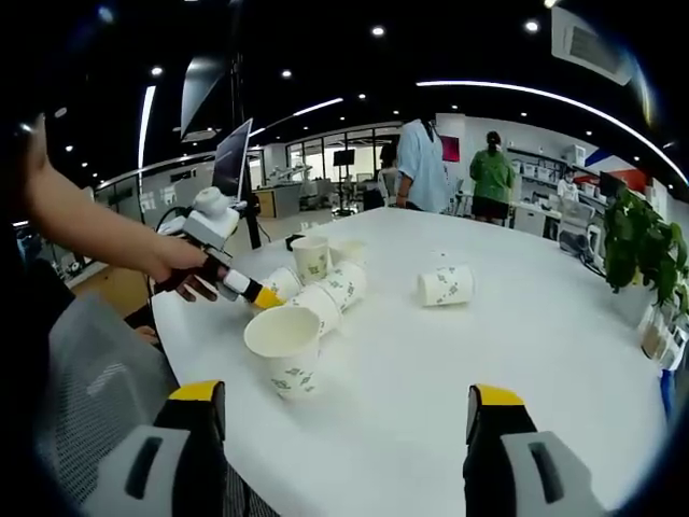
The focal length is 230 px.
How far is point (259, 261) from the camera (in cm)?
58.0
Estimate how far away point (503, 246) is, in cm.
63.4
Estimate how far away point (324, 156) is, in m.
5.169
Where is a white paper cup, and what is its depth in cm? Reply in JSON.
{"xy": [314, 298], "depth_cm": 27.8}
